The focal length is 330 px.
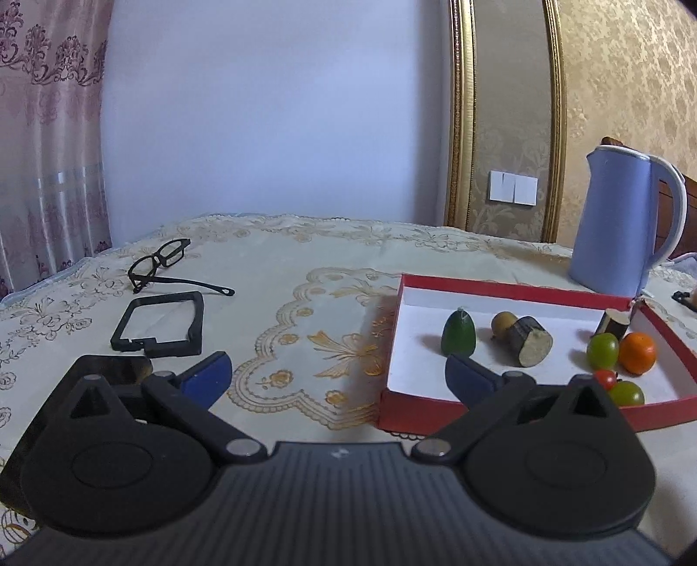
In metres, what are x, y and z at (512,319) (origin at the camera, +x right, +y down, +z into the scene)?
(0.153, 0.039, 0.258)

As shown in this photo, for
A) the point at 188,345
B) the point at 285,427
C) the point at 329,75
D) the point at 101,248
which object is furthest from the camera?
the point at 101,248

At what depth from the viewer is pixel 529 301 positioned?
0.31 meters

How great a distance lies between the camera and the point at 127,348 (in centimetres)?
23.9

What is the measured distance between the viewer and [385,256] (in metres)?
0.50

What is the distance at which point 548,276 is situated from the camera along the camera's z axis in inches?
17.42

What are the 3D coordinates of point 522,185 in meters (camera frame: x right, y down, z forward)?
(0.560, -0.277, 0.857)

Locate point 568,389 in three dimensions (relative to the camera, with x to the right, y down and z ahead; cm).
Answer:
(6.8, 3.4, 7.5)

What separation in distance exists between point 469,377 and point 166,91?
1.19 metres

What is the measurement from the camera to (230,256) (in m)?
0.48

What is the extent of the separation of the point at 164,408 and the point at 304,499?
0.168 feet

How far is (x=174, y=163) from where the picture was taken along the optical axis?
94.5cm

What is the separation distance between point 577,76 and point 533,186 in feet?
1.64

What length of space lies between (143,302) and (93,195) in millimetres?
998

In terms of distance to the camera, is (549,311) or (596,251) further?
(596,251)

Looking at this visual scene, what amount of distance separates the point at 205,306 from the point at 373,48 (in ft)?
2.99

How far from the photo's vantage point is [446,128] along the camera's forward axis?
852mm

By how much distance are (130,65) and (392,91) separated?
37.21 inches

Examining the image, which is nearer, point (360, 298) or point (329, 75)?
point (360, 298)

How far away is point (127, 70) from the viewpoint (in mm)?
811

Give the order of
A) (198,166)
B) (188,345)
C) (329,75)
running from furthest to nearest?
(198,166) > (329,75) > (188,345)

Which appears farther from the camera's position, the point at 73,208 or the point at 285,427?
the point at 73,208

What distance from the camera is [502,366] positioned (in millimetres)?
238
